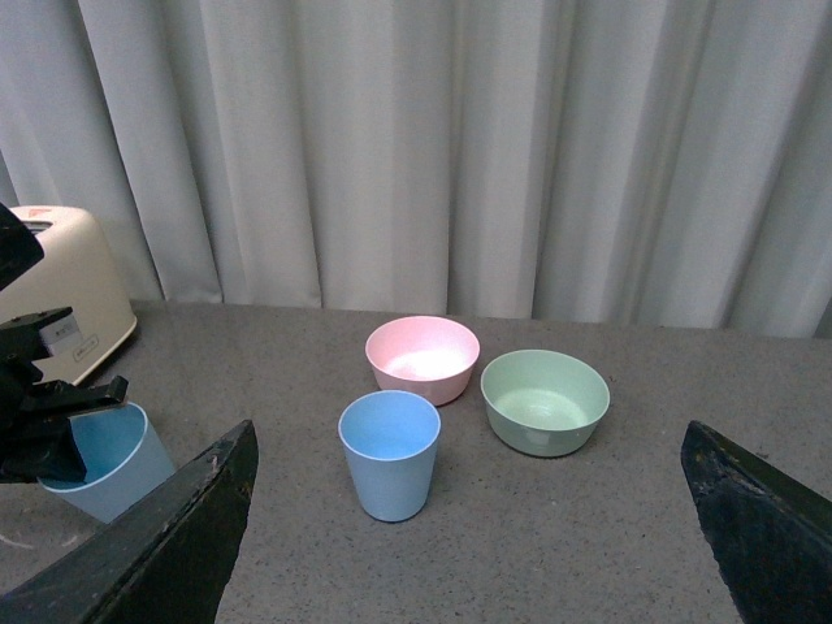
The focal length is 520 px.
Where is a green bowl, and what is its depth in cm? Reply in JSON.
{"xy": [547, 399], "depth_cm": 53.3}
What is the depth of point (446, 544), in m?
0.40
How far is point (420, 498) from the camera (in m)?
0.40
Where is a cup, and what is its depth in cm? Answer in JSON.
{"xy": [388, 428], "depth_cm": 43.5}
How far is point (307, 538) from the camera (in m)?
0.40
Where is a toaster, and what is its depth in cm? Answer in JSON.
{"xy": [76, 276], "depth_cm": 53.3}
